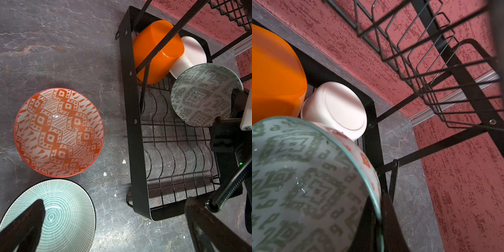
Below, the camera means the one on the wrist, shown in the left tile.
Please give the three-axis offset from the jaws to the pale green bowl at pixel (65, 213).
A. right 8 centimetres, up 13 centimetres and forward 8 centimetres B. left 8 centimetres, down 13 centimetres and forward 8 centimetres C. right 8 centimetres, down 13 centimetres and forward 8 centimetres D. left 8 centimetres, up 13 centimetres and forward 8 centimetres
B.

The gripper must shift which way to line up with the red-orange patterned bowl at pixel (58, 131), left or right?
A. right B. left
B.

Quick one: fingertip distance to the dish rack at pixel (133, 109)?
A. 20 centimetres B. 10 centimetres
A.

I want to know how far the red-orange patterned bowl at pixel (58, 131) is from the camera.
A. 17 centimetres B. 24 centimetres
B.

